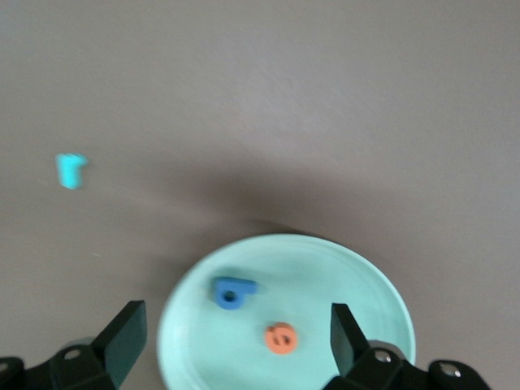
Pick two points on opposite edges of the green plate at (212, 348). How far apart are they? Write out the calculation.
True size: about 18.5 cm
Opposite edges: (163, 312), (408, 312)
Size in the image = 408 - 163 = 245 px
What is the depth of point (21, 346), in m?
0.281
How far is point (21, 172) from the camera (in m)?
0.253
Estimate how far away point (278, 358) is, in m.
0.270
